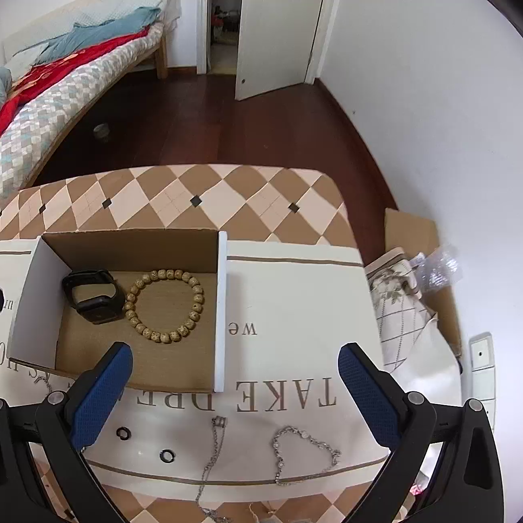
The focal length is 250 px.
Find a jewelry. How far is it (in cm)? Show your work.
Location: (188, 326)
Edge pixels: (142, 335), (188, 272)
Size in pixels = √((188 − 142)² + (335 − 272)²) = 78 px
Physical size ≈ 7.5 cm
Depth = focal length × physical size / size in pixels = 250 × 7.5 / 78 = 24.0 cm
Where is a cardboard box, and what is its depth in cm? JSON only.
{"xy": [407, 231], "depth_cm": 57.9}
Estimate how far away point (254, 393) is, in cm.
20.3
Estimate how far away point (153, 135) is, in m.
1.052
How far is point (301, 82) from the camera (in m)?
1.496
